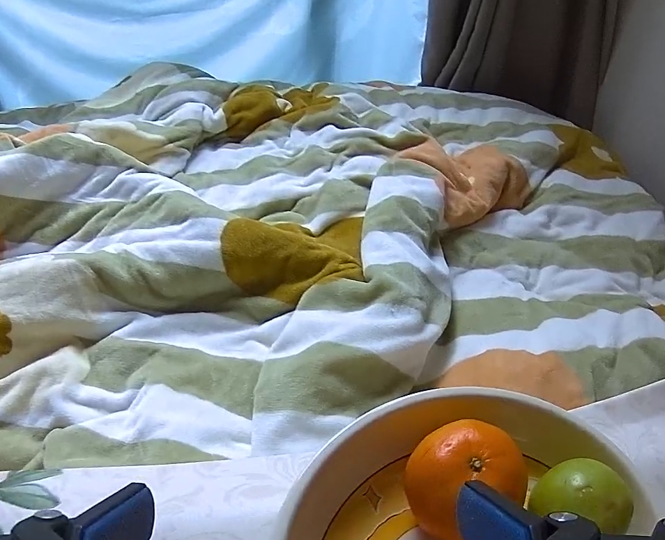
From the viewpoint of this photo, the surface at column 592, row 5 is 101.9 centimeters away.
The z-distance from the camera to the surface at column 378, row 187 is 69.3 centimeters.
Measured from the camera, the surface at column 436, row 130 is 94.8 centimeters away.
Seen from the camera, the surface at column 28, row 343 lies at a depth of 50.8 centimeters.
A string stretched from the surface at column 436, row 130 to the surface at column 612, row 449 would measure 80.6 centimeters.
The depth of the surface at column 442, row 91 is 111.6 centimeters.
The range from the camera to the surface at column 612, row 449 is 22.4 centimeters.
In camera coordinates, the surface at column 390, row 534 has a depth of 21.6 centimeters.
